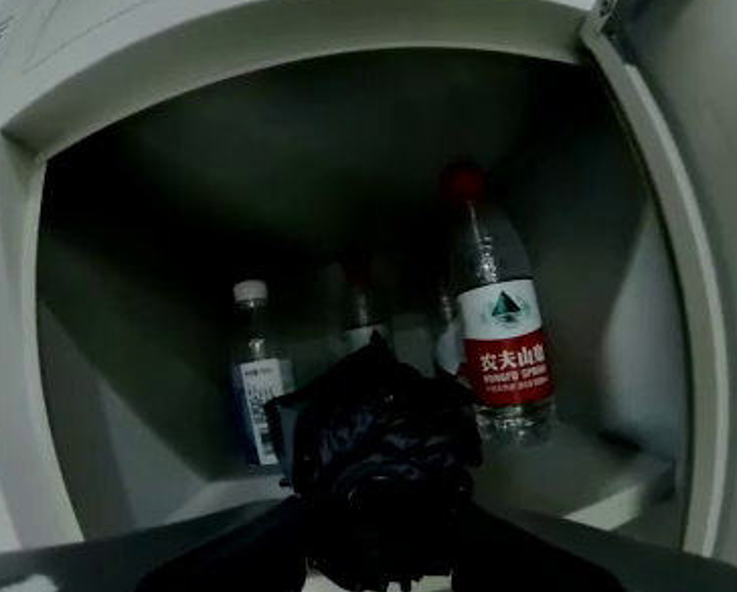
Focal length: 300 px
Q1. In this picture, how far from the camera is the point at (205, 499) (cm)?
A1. 18.9

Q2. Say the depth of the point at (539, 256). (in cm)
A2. 22.7

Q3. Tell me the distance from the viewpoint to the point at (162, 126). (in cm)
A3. 12.4

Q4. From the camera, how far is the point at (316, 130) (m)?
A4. 0.179

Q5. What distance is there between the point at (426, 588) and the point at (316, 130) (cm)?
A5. 25.0

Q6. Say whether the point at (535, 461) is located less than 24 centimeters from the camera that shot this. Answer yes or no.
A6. Yes.

